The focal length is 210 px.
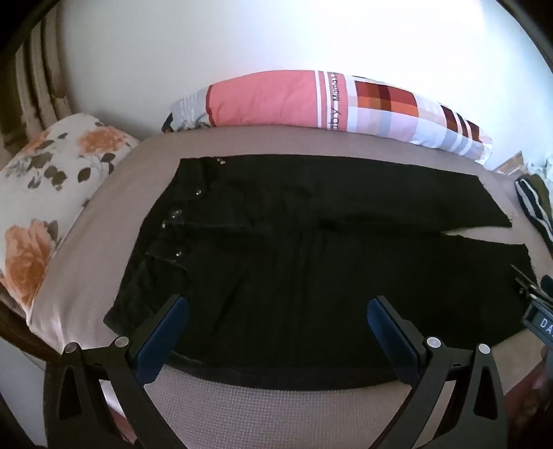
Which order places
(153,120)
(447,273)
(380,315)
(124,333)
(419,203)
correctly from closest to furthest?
1. (380,315)
2. (124,333)
3. (447,273)
4. (419,203)
5. (153,120)

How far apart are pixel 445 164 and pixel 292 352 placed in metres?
0.59

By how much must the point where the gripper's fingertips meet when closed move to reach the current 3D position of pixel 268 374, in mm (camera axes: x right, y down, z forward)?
(-8, 97, 39)

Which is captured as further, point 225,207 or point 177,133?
point 177,133

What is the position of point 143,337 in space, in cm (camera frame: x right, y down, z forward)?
(-5.4, 4.2, 6.6)

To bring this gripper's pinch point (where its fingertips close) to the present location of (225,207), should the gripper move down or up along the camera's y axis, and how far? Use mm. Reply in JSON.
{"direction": "up", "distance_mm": 73}

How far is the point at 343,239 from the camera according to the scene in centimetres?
27.0

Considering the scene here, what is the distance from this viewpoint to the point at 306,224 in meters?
0.28

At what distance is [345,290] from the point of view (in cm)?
22.6

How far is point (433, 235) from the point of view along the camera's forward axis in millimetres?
272

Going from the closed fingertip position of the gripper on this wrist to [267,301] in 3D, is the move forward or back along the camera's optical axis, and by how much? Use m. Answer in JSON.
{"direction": "forward", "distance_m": 0.089}

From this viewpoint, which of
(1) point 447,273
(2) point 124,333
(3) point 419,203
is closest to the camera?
(2) point 124,333

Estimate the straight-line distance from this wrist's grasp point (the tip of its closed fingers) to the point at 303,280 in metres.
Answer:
0.11

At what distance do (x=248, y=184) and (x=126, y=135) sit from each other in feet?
1.74

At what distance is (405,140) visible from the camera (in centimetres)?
47.3

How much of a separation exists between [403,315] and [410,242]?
0.12m

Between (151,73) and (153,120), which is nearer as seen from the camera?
(151,73)

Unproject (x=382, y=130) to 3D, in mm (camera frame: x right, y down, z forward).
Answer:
(272, -269, 455)

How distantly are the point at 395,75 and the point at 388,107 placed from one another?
0.436ft

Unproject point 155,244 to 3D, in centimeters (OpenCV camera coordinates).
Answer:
(-16.6, 1.4, 25.6)

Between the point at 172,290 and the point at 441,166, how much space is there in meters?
0.63

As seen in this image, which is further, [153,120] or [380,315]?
[153,120]

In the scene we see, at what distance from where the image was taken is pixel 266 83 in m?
0.44

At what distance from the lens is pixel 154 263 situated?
23.9 cm

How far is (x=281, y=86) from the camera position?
17.22 inches

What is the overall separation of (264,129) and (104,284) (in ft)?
1.61

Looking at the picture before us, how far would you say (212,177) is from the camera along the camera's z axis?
0.35m
